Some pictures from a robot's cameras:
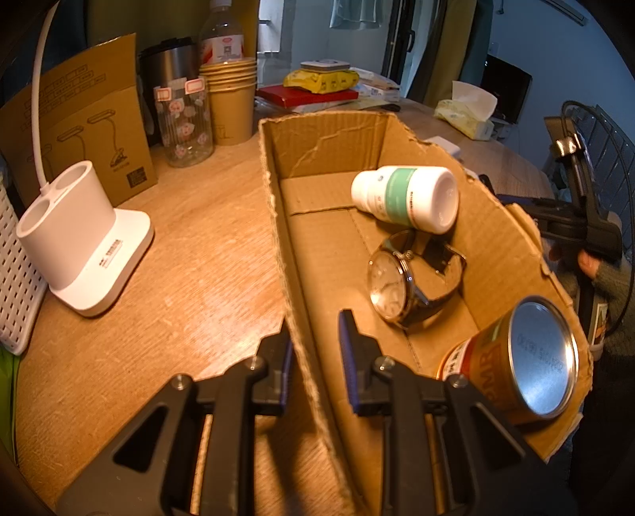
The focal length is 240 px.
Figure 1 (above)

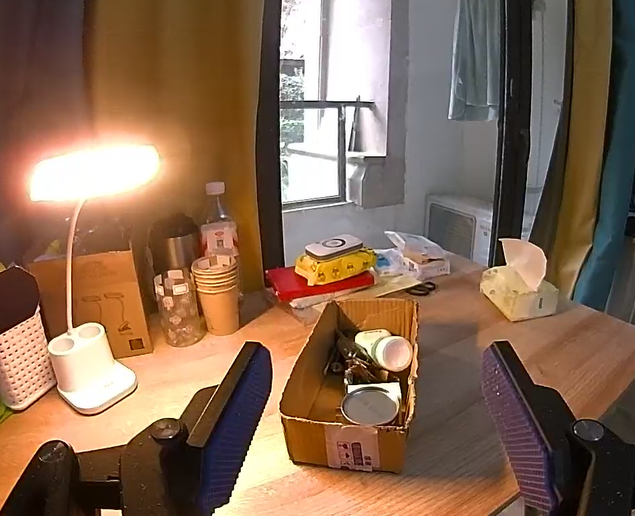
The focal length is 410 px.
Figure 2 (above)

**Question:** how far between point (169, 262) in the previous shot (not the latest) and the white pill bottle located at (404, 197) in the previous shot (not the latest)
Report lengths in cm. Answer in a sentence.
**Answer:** Point (169, 262) in the previous shot (not the latest) and the white pill bottle located at (404, 197) in the previous shot (not the latest) sit about 17 cm from each other.

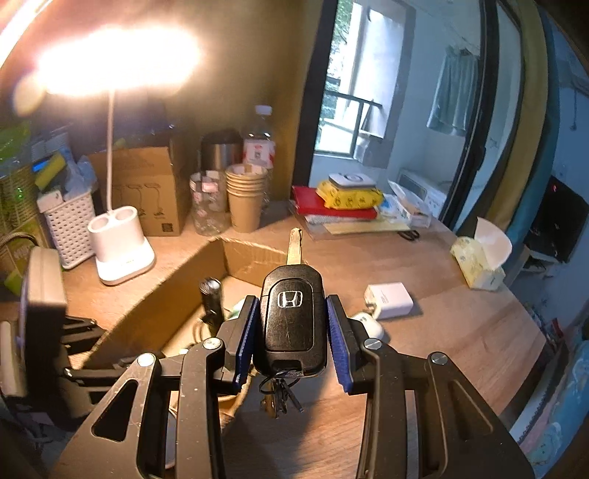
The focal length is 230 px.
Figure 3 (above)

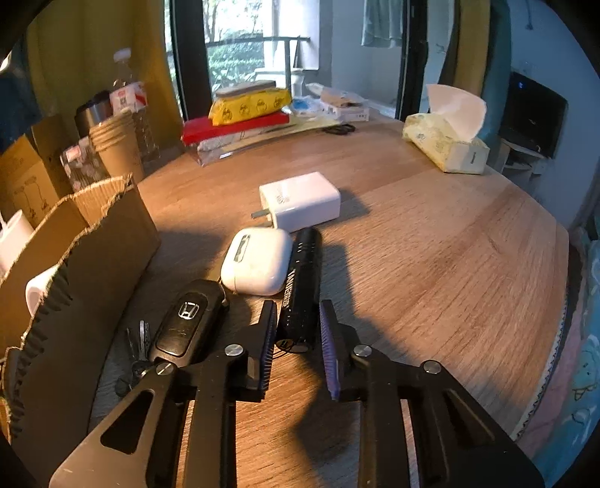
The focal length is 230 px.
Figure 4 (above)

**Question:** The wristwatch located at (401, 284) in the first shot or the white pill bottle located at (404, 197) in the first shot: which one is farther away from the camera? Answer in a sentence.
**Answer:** Out of the wristwatch located at (401, 284) in the first shot and the white pill bottle located at (404, 197) in the first shot, the one further from the camera is the white pill bottle.

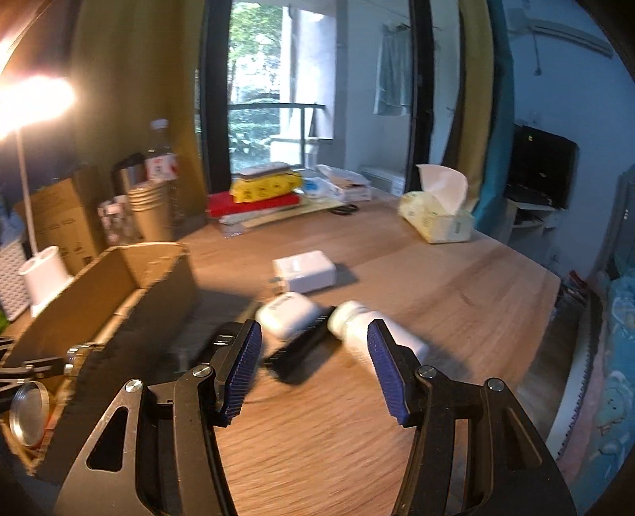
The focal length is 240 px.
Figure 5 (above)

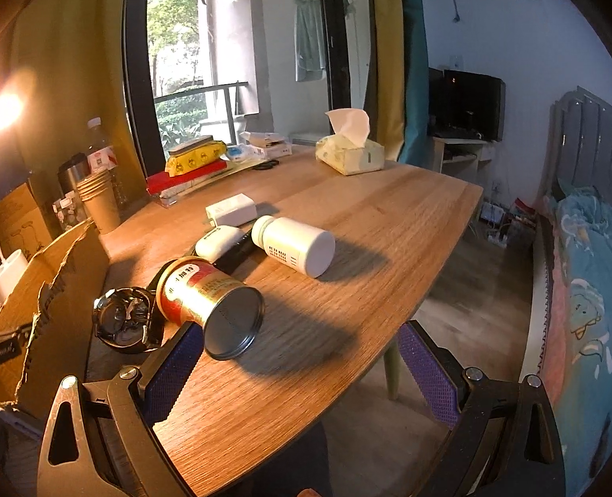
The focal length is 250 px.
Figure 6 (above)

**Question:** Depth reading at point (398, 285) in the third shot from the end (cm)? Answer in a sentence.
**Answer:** The depth of point (398, 285) in the third shot from the end is 15 cm.

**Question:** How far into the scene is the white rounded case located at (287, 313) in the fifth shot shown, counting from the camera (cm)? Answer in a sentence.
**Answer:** The picture puts the white rounded case located at (287, 313) in the fifth shot shown at a depth of 21 cm.

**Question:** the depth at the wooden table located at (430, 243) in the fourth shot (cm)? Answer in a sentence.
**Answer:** The z-distance from the camera to the wooden table located at (430, 243) in the fourth shot is 17 cm.

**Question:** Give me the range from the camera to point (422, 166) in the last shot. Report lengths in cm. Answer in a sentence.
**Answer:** Looking through the camera, point (422, 166) in the last shot is about 96 cm away.

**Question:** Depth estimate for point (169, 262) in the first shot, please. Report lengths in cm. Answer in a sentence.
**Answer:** In camera coordinates, point (169, 262) in the first shot has a depth of 16 cm.

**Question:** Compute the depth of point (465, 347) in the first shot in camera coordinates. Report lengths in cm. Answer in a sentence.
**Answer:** The estimated depth of point (465, 347) in the first shot from the camera is 10 cm.

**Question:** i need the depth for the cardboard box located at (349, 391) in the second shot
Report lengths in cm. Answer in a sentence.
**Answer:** The distance between the lens and the cardboard box located at (349, 391) in the second shot is 42 cm.

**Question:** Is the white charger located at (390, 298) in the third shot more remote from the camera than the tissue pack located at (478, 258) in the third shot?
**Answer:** no

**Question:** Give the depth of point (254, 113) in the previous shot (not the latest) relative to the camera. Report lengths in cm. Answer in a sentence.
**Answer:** The distance from the camera to point (254, 113) in the previous shot (not the latest) comes out to 219 cm.

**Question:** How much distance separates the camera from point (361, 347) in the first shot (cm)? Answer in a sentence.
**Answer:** The range from the camera to point (361, 347) in the first shot is 9 cm.

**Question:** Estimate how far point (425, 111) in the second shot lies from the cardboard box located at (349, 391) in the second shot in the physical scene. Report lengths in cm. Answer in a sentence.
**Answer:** The vector from the cardboard box located at (349, 391) in the second shot to point (425, 111) in the second shot has a length of 235 cm.

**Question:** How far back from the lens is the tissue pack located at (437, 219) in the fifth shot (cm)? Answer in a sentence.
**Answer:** As far as I can tell, the tissue pack located at (437, 219) in the fifth shot is 34 cm from the camera.

